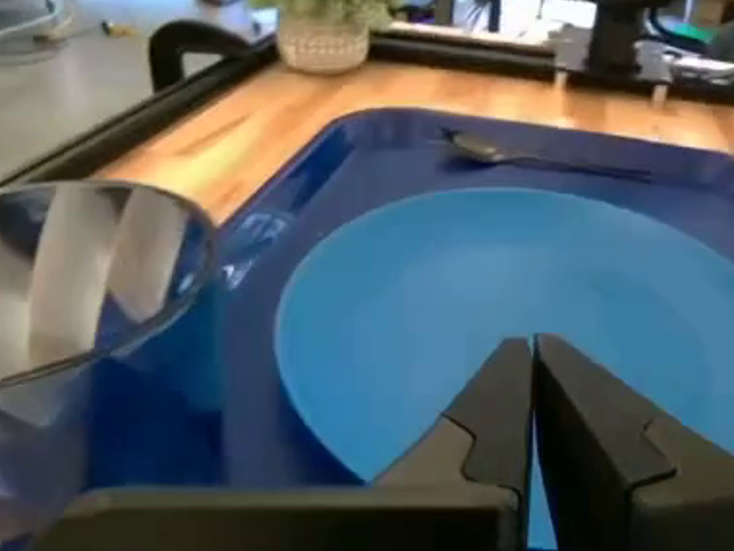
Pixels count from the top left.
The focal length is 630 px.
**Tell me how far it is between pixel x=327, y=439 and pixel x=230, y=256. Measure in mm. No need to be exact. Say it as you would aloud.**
One hundred forty-three millimetres

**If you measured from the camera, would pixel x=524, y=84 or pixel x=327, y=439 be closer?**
Pixel x=327, y=439

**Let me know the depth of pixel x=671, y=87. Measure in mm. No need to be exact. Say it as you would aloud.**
Six hundred fourteen millimetres

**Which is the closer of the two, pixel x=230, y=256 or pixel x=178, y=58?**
Pixel x=230, y=256

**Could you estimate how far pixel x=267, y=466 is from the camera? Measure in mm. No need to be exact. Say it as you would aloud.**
Two hundred fifty-six millimetres

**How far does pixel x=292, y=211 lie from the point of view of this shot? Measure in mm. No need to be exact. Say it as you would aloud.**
Four hundred ten millimetres

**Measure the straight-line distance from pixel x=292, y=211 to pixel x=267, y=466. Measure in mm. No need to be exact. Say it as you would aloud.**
One hundred ninety-three millimetres

